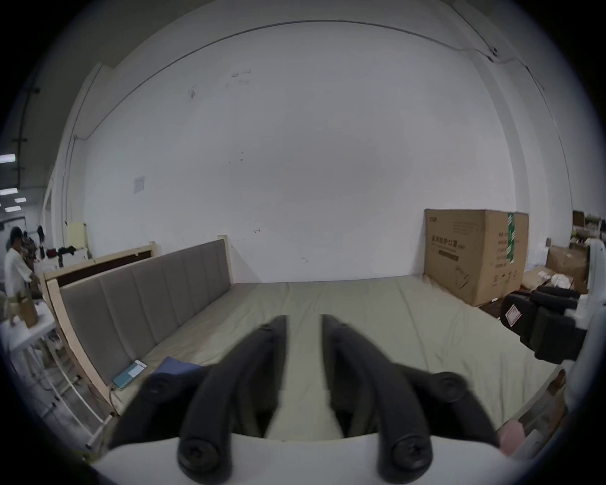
Query: Which one is farther, camera-wise: the point at (407, 302) or the point at (380, 267)? Return JSON.
Result: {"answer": "point at (380, 267)"}
Query: depth of the point at (283, 208)
Measure in cm. Round it. Return JSON.
Result: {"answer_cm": 123}
Query: Of the point at (162, 196) and the point at (453, 296), which is a longer way from the camera? Return JSON.
Result: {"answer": "point at (162, 196)"}
Query: Estimate the real-world distance between the point at (283, 208) and the point at (322, 280). Measure in cm. Round it. Return JSON.
Result: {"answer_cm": 59}
Query: Measure how far the point at (380, 267) and the point at (407, 302) are from each other. Measure in cm. Round it. Return JSON.
Result: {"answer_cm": 44}
Query: I want to know how far the point at (365, 279) is from the camera. Measure in cm. Round it. Return JSON.
Result: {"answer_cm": 120}
Query: What's the z-distance of the point at (322, 280) from the camera in cm? Round it. Return JSON.
Result: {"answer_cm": 129}
Query: What distance is there between the point at (365, 279) and the point at (453, 296) in cm? Round it. Return JSON.
Result: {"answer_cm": 61}
